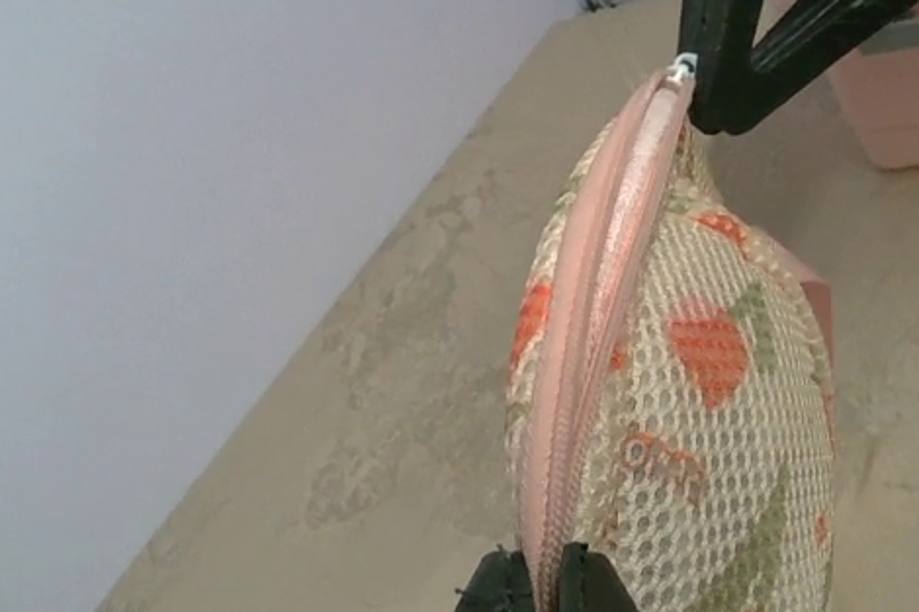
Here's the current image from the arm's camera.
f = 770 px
In the image, to move the bag at (671, 395) to the pink zip, is the direction down or up? Return JSON.
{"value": "up"}

Sideways direction to move the gripper toward the bag at (671, 395)? Return JSON.
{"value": "right"}

Is the gripper's fingertip position past the bag at (671, 395) after moving 1 cm forward? Return JSON.
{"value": false}

Assess: does a 2 cm forward motion of the gripper take the fingertips past the pink zip? Return JSON.
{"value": false}

